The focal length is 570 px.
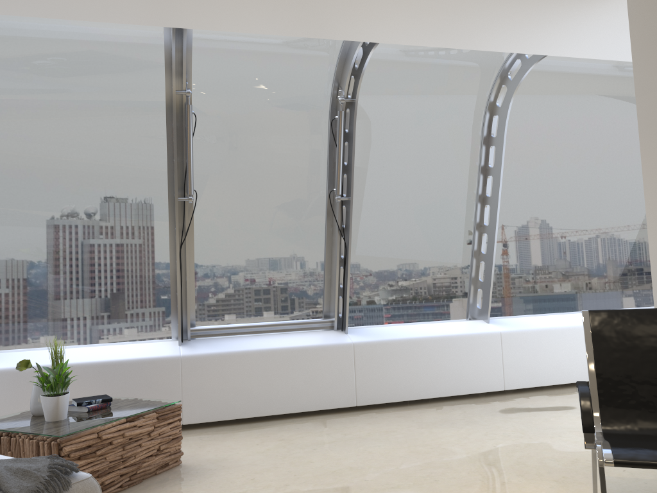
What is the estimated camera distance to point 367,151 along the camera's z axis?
5462 millimetres

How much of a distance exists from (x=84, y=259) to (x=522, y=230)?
4.38 meters

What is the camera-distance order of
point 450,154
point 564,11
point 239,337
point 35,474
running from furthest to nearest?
point 450,154 → point 239,337 → point 564,11 → point 35,474

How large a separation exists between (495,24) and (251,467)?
3.41 metres

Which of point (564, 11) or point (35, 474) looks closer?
point (35, 474)

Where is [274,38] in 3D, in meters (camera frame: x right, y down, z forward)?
(-0.44, -1.71, 4.67)

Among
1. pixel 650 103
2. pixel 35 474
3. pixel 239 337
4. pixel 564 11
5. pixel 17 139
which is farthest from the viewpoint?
pixel 239 337

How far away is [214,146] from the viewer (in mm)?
5070

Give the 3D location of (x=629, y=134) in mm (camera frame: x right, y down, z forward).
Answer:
(3301, -1227, 6234)

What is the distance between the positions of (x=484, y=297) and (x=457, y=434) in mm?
1965

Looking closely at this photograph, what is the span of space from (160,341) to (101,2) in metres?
2.93

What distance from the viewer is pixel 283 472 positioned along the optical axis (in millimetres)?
3580

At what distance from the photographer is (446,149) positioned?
568 centimetres

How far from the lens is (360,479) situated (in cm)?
338

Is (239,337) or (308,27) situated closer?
(308,27)

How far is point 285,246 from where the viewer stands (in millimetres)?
5429

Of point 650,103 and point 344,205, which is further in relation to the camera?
point 344,205

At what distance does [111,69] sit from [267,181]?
5.23ft

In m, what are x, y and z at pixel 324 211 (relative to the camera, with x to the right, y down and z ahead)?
(-0.03, -0.34, 5.47)

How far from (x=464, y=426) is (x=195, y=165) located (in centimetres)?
316

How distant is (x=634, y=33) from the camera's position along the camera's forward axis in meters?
3.48

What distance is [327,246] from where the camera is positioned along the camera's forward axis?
5.50 meters

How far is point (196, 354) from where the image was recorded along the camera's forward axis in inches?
192
